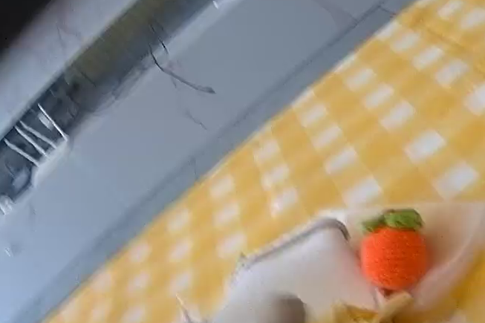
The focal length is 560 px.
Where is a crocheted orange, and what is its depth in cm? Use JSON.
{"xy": [389, 258], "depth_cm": 34.2}
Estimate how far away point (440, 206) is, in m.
0.395
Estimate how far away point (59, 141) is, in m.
1.869
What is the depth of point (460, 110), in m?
0.447
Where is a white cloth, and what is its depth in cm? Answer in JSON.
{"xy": [307, 266], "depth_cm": 40.5}
